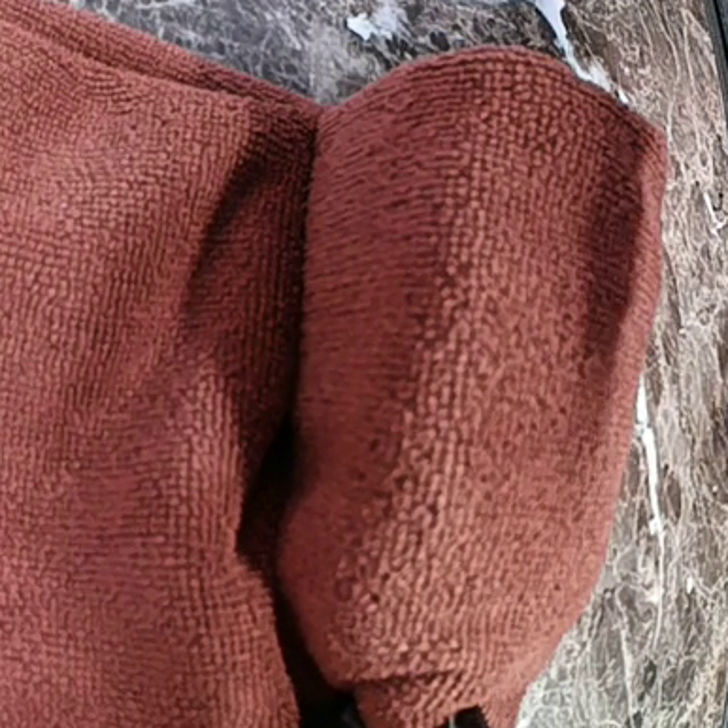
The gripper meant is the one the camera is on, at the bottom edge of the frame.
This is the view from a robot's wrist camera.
Does the rust-brown towel at (x=100, y=261) appear on the left or right relative to the tool tip?
left
How far forward must the end effector still travel before its fingertips draw even with the rust-brown towel at (x=100, y=261)?
22 millimeters
